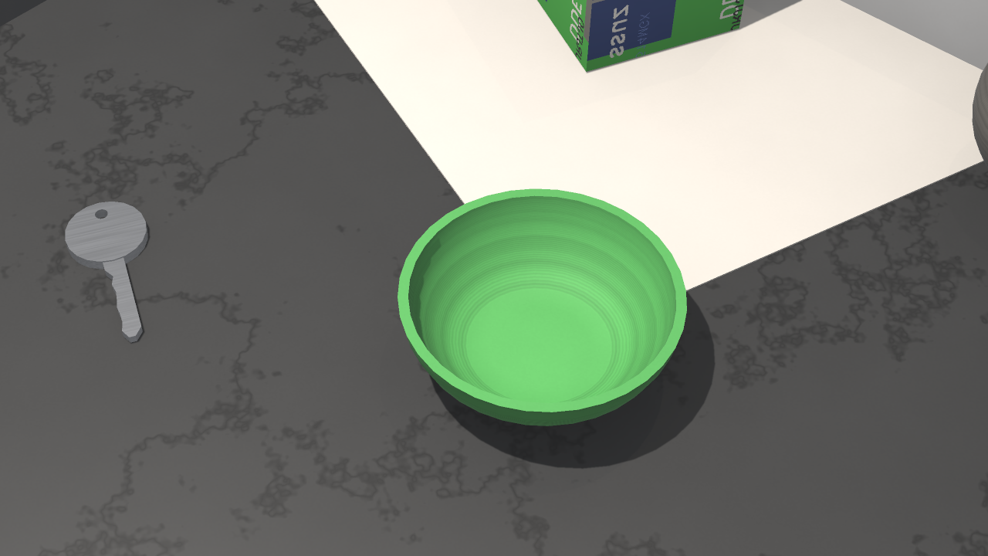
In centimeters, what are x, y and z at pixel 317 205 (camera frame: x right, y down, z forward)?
(-5.7, -2.3, 51.0)

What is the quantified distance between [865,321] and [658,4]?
134 millimetres

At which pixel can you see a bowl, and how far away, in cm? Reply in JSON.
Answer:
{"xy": [542, 306], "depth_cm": 47.9}

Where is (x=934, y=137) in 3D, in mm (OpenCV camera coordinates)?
(148, -47, 535)

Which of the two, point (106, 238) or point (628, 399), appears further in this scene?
point (106, 238)

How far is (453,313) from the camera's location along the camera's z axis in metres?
0.473

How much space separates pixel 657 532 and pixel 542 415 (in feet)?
0.151

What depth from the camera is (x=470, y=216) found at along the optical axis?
0.473 m

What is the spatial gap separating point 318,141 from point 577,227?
0.101m

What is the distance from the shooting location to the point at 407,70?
55.1cm

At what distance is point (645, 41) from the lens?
552 mm

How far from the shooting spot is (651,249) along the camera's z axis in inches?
18.34

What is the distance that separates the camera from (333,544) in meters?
0.430

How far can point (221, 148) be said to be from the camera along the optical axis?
526 mm

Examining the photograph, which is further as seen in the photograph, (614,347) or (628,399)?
(614,347)

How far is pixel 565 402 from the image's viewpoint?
1.401 ft

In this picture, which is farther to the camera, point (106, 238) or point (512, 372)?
point (106, 238)
